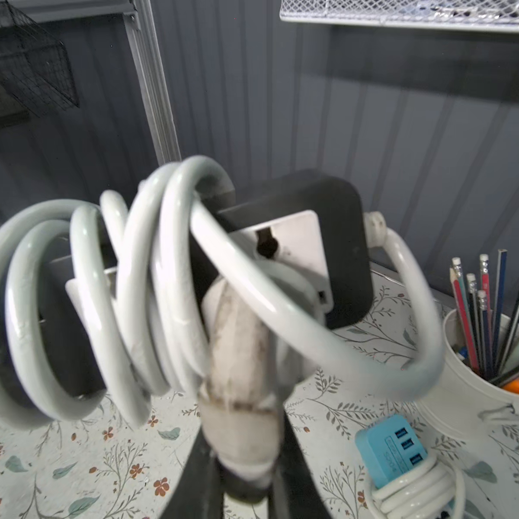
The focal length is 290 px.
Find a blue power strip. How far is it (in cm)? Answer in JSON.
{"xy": [390, 447], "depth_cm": 27.7}
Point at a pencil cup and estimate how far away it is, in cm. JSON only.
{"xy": [465, 406], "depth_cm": 29.4}
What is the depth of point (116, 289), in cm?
8.2
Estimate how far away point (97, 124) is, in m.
0.635
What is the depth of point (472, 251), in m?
0.437
